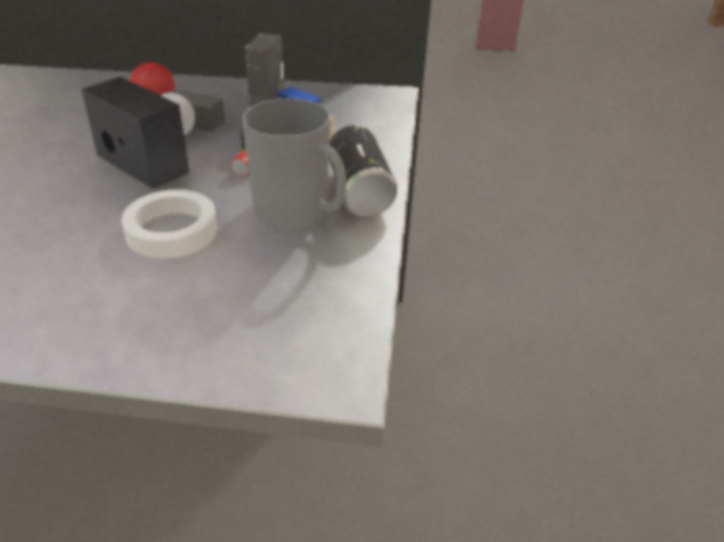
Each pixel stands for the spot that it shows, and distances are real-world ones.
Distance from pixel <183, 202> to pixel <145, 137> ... 9 centimeters
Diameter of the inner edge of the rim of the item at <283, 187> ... 9 centimeters
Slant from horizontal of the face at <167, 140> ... 90 degrees
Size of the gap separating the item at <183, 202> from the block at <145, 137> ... 5 centimeters
